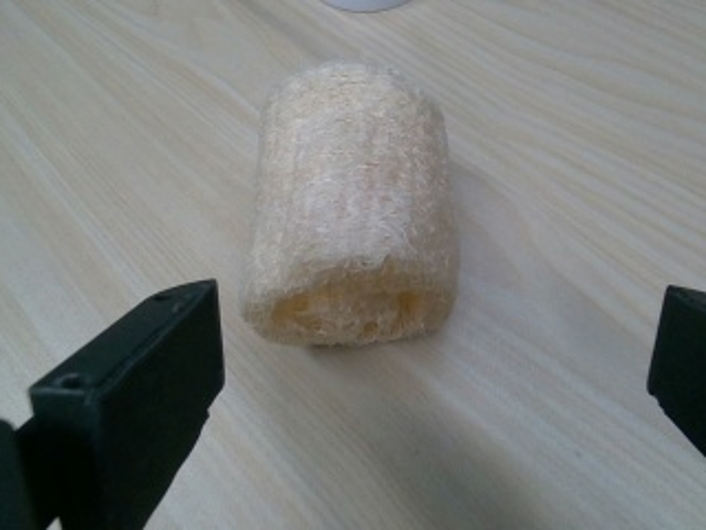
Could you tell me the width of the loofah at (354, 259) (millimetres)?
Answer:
55 millimetres
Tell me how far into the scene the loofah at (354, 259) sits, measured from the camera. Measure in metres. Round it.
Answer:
0.11 metres
